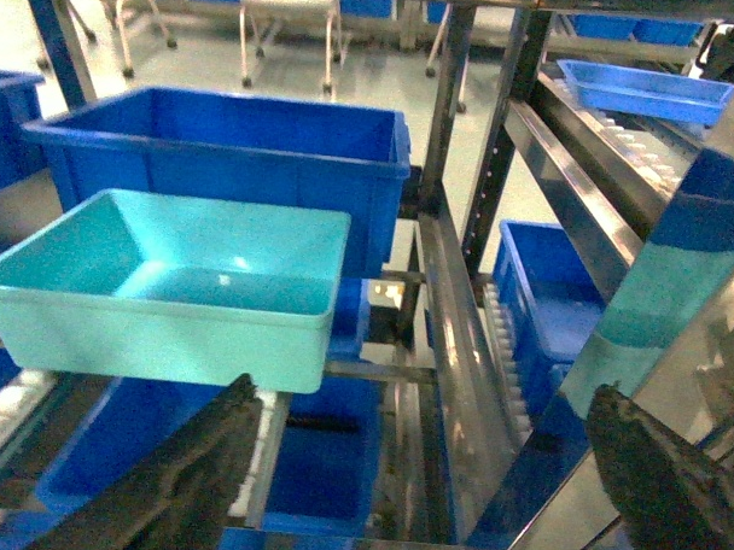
turquoise bin position in the image = (179, 285)
spatial distance the spot at pixel (211, 363) to the spot at pixel (269, 379) = 0.057 m.
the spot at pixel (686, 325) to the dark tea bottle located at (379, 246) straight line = No dark tea bottle in view.
the shallow blue tray located at (642, 89) depth value = 0.889 m.
the spot at pixel (442, 346) camera depth = 0.529 m.
